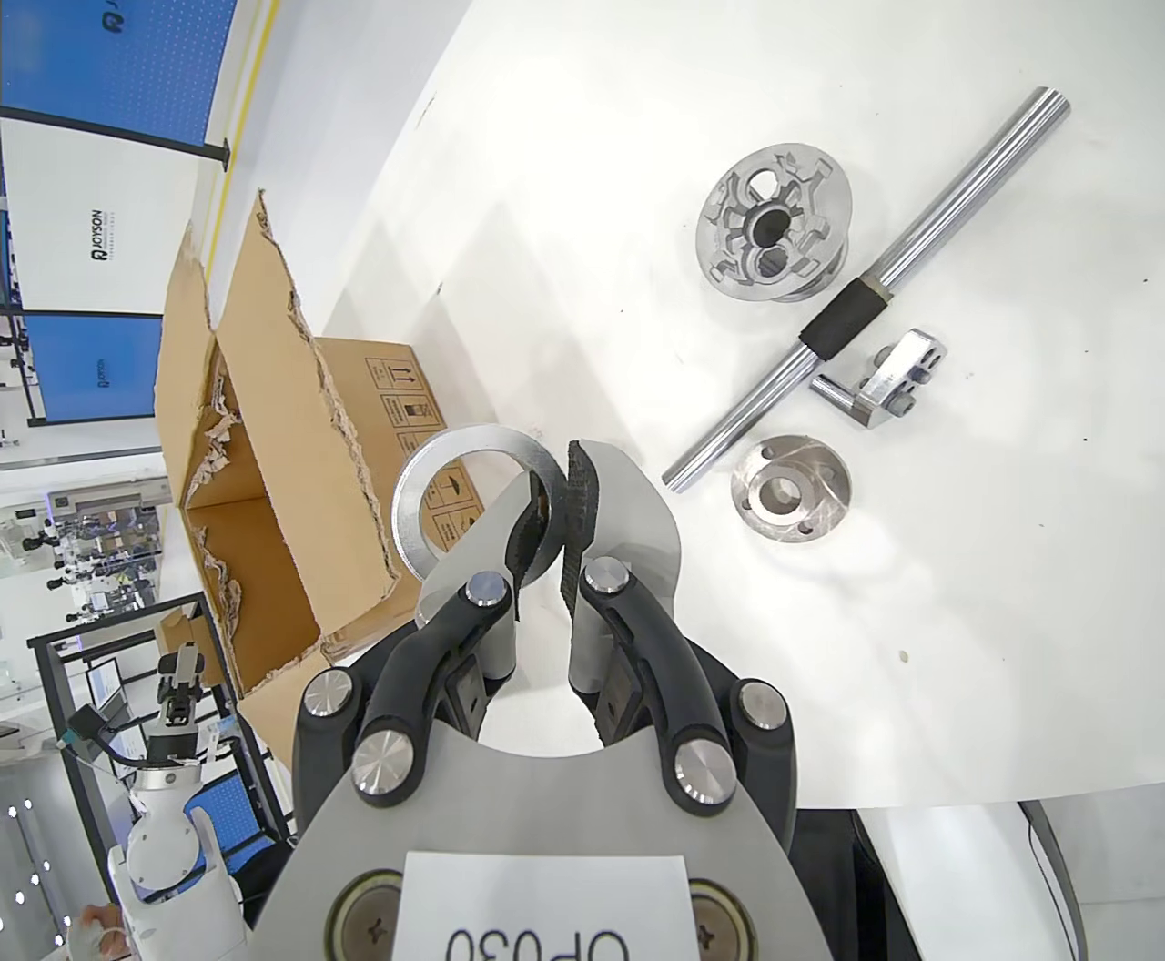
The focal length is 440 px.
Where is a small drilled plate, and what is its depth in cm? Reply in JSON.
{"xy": [790, 485], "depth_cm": 21.3}
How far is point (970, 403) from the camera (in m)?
0.171
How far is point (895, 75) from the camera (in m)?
0.167
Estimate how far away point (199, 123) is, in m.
2.187
